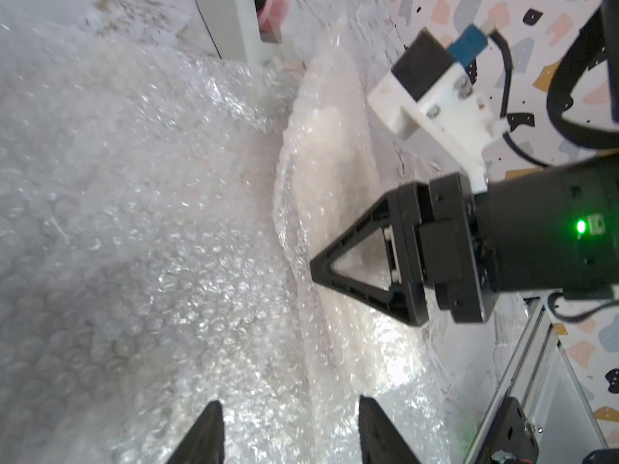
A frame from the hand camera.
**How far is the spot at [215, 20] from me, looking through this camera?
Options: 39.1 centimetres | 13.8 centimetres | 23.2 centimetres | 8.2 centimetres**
23.2 centimetres

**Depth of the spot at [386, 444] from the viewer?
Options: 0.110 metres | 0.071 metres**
0.071 metres

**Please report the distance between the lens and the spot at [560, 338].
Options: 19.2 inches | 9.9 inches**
19.2 inches

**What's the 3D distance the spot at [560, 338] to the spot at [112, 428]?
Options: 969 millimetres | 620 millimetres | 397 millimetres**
620 millimetres

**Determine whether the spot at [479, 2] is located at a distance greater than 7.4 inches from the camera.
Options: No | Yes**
Yes

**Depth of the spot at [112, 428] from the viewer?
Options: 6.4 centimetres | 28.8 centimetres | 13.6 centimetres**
13.6 centimetres

